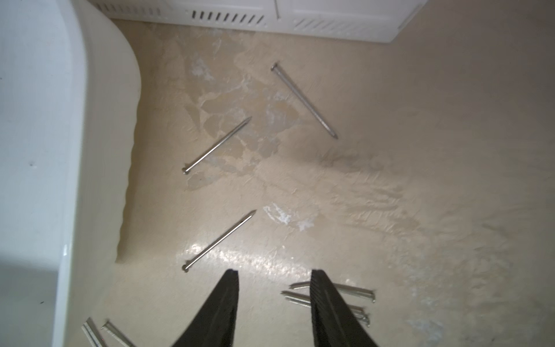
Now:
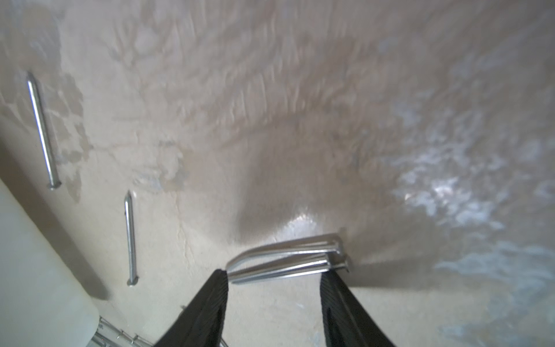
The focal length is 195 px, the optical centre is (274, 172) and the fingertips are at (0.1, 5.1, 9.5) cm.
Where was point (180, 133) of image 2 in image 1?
[325, 206]
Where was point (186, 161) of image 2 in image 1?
[317, 219]
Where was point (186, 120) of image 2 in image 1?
[333, 203]
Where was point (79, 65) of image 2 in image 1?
[291, 142]
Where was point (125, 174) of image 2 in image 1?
[263, 201]
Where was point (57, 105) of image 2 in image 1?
[250, 141]
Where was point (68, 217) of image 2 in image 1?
[162, 192]
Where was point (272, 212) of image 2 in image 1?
[346, 266]
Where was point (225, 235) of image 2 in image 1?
[307, 266]
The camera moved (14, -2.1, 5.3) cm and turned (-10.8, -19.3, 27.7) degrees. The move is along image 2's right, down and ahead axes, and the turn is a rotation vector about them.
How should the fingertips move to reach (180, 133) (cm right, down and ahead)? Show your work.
Same point in image 1: (325, 206)
Lens distortion: small
With the camera's turn undone = (325, 206) rotated by (10.8, 19.3, -27.7) degrees = (405, 123)
Disparity in x = 405 - 180 = 225 px
Pixels from centre = 405 - 274 = 131 px
Depth = (focal length * move right - pixels from centre * move ahead) / disparity = (195 * 14 - 131 * 5.3) / 225 = (2730 - 694.3) / 225 = 2035.7 / 225 = 9.0 cm
Right of the camera = (x - centre x) * depth / focal length = (180 - 274) * 9.0 / 195 = -4.3 cm
Down from the camera = (y - centre y) * depth / focal length = (133 - 172) * 9.0 / 195 = -1.8 cm
From the fingertips = (right, down, depth) - fingertips = (-4.3, -1.8, 9.0) - (0.1, 5.1, 9.5) = (-4.4, -6.9, -0.5) cm
Would closing now pinch that exact spot? no
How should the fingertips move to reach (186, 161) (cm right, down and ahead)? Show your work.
Same point in image 1: (317, 219)
Lens distortion: small
With the camera's turn undone = (317, 219) rotated by (10.8, 19.3, -27.7) degrees = (402, 141)
Disparity in x = 402 - 186 = 216 px
Pixels from centre = 402 - 274 = 128 px
Depth = (focal length * move right - pixels from centre * move ahead) / disparity = (195 * 14 - 128 * 5.3) / 216 = (2730 - 678.4) / 216 = 2051.6 / 216 = 9.5 cm
Right of the camera = (x - centre x) * depth / focal length = (186 - 274) * 9.5 / 195 = -4.3 cm
Down from the camera = (y - centre y) * depth / focal length = (161 - 172) * 9.5 / 195 = -0.5 cm
From the fingertips = (right, down, depth) - fingertips = (-4.3, -0.5, 9.5) - (0.1, 5.1, 9.5) = (-4.4, -5.6, 0.0) cm
Would closing now pinch that exact spot? no
